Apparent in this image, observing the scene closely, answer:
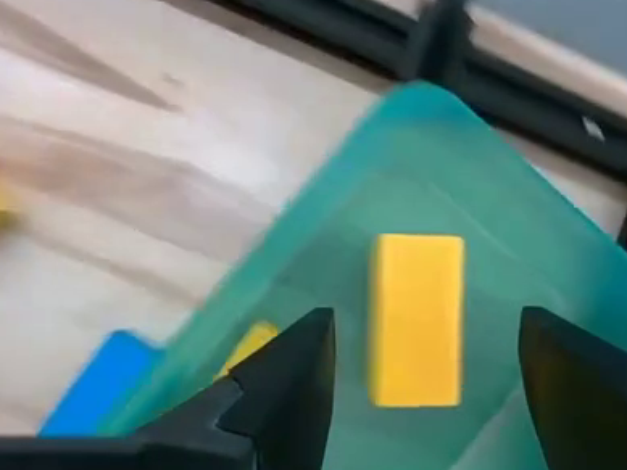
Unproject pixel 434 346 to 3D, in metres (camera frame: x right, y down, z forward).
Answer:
(0.043, 0.039, 0.180)

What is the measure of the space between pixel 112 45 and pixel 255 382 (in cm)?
18.5

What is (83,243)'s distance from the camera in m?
0.213

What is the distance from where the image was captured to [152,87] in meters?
0.215

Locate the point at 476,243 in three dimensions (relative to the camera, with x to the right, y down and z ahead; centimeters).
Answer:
(6.9, 0.4, 21.5)

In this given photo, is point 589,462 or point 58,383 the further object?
point 58,383

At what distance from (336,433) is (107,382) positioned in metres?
0.089

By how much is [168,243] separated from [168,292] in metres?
0.019

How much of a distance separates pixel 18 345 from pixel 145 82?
0.368ft

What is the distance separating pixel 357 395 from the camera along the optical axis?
0.696 feet

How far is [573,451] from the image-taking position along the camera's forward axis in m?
0.076

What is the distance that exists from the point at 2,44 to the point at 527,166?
20.1cm

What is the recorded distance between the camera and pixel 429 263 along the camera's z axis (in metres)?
0.181

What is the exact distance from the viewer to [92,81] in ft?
0.706

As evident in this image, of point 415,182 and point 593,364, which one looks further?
point 415,182

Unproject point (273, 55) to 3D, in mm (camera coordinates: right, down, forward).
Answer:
(-16, -73, 216)

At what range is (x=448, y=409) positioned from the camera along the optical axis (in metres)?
0.213

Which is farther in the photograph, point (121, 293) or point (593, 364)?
point (121, 293)

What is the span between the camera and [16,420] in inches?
8.27

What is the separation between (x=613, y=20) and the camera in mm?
222

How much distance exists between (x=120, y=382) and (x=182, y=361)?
0.022 metres
